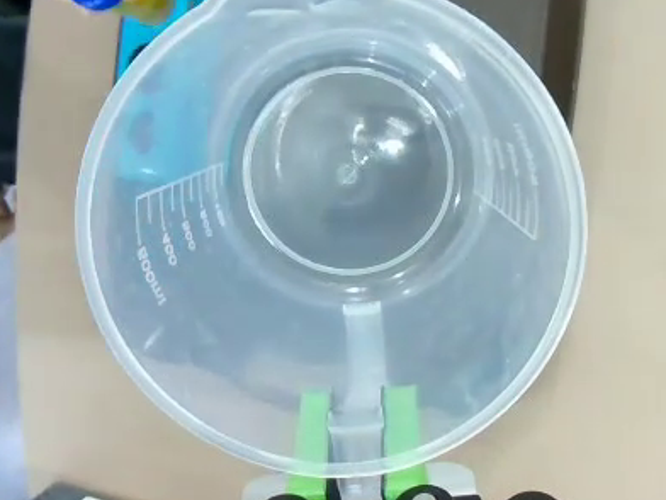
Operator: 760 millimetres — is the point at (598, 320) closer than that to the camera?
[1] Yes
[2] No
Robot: [1]
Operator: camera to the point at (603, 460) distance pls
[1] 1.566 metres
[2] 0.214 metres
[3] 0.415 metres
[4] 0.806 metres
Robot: [3]
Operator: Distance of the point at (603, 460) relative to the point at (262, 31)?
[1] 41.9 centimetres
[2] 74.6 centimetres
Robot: [1]
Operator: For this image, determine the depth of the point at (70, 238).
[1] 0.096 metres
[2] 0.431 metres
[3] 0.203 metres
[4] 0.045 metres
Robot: [2]
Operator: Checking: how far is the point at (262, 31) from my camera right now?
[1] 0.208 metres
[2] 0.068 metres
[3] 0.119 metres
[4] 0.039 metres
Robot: [3]
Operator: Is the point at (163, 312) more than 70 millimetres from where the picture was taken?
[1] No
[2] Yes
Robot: [2]
